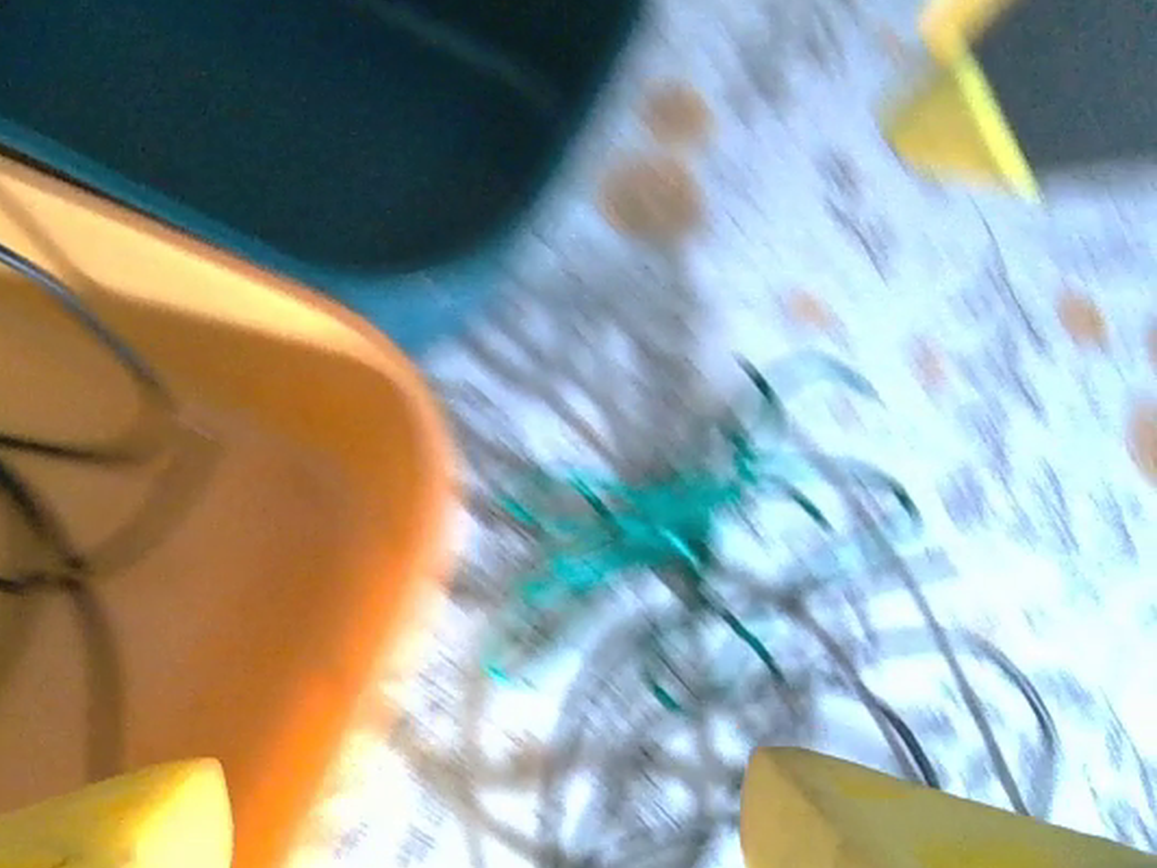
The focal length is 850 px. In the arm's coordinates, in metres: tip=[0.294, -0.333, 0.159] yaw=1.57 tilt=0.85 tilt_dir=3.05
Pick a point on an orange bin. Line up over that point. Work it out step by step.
Orange bin: at (291, 571)
Going straight down, the gripper lands at: (429, 820)
Offset right in the image ≈ -0.039 m
Offset up in the image ≈ 0.065 m
Image right, in the arm's axes = (cos(yaw), sin(yaw)) = (cos(1.57), sin(1.57)) = (0.001, 1.000)
Image up, in the arm's axes = (-sin(yaw), cos(yaw)) = (-1.000, 0.001)
Move = offset right × image right + offset up × image up = -0.039 × (0.001, 1.000) + 0.065 × (-1.000, 0.001) = (-0.065, -0.039) m
New position = tip + move = (0.294, -0.333) + (-0.065, -0.039) = (0.229, -0.372) m
Length of the move = √((-0.065)² + (-0.039)²) = 0.076 m
Lined up already (within 0.02 m)? 0.076 ≥ 0.02, so no
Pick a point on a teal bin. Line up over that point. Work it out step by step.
Teal bin: at (354, 126)
Going straight down, the gripper lands at: (429, 820)
Offset right in the image ≈ -0.028 m
Offset up in the image ≈ 0.222 m
Image right, in the arm's axes = (cos(yaw), sin(yaw)) = (cos(1.57), sin(1.57)) = (0.001, 1.000)
Image up, in the arm's axes = (-sin(yaw), cos(yaw)) = (-1.000, 0.001)
Move = offset right × image right + offset up × image up = -0.028 × (0.001, 1.000) + 0.222 × (-1.000, 0.001) = (-0.222, -0.028) m
New position = tip + move = (0.294, -0.333) + (-0.222, -0.028) = (0.072, -0.361) m
Length of the move = √((-0.222)² + (-0.028)²) = 0.224 m
Lined up already (within 0.02 m)? 0.224 ≥ 0.02, so no
